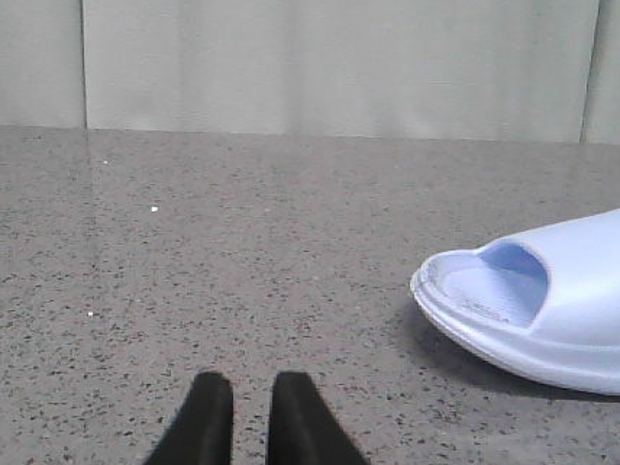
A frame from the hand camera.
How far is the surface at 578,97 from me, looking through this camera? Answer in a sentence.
Measured from the camera, the surface at 578,97 is 641 millimetres away.
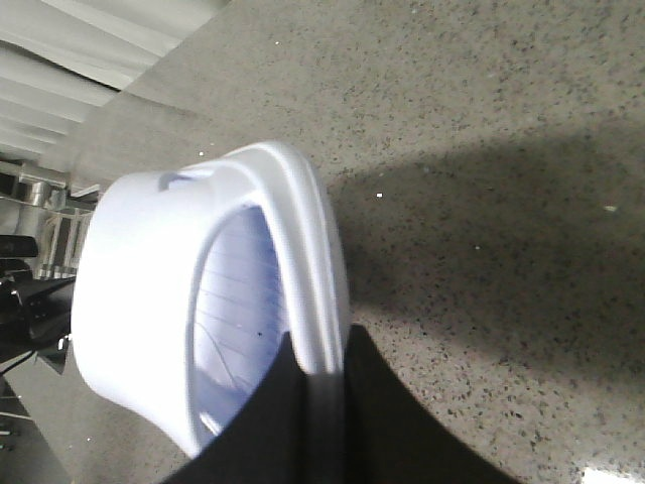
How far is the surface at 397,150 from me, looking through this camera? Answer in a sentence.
Measured from the camera, the surface at 397,150 is 328 millimetres away.
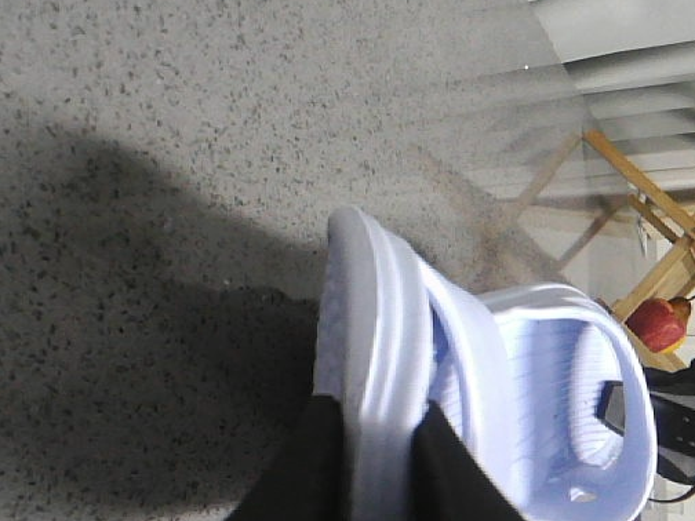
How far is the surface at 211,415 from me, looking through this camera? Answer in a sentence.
Measured from the camera, the surface at 211,415 is 240 millimetres away.
